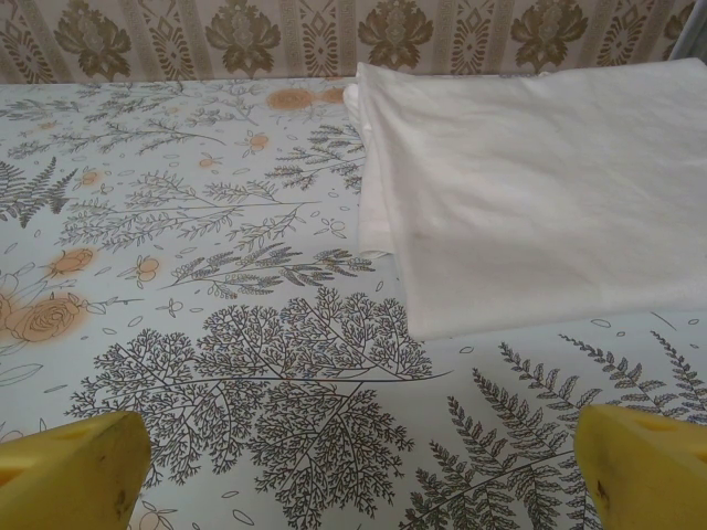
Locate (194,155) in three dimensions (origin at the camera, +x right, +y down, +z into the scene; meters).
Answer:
(-0.116, -0.078, 0.307)

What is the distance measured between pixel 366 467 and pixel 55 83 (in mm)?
480

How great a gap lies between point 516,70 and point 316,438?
40.0 centimetres

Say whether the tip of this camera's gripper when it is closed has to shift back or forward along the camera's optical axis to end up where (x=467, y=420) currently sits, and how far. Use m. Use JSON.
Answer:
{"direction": "forward", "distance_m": 0.080}

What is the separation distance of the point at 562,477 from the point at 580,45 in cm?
40.1

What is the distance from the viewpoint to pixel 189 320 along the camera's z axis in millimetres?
210

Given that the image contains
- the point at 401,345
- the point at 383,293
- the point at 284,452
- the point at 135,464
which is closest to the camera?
the point at 135,464

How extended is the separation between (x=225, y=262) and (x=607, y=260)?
0.635 feet

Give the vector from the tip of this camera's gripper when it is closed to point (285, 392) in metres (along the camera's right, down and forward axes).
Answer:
(-0.032, 0.019, 0.090)

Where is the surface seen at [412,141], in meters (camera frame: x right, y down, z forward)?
(0.036, -0.080, 0.281)

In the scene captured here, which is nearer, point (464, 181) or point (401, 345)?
point (401, 345)

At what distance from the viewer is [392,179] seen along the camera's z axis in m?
0.255

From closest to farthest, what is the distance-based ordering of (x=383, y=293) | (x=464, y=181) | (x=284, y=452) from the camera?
(x=284, y=452) → (x=383, y=293) → (x=464, y=181)

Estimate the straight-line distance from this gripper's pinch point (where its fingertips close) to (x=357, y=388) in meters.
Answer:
0.093

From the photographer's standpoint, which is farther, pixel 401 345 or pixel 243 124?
pixel 243 124

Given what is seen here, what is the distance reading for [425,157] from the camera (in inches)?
10.65

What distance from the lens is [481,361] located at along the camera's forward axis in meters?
0.191

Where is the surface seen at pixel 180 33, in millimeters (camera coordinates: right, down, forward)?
(-163, -214, 395)

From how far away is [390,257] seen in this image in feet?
0.770

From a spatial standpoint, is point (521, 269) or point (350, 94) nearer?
point (521, 269)

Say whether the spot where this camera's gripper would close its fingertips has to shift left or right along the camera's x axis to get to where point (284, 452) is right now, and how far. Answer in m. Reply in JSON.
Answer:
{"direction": "left", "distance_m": 0.029}

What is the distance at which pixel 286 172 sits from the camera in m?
0.290

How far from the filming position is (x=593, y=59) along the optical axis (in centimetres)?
41.2

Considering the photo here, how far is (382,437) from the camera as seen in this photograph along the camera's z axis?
17.0 centimetres

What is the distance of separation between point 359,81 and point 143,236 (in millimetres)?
189

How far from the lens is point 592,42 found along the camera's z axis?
402 millimetres
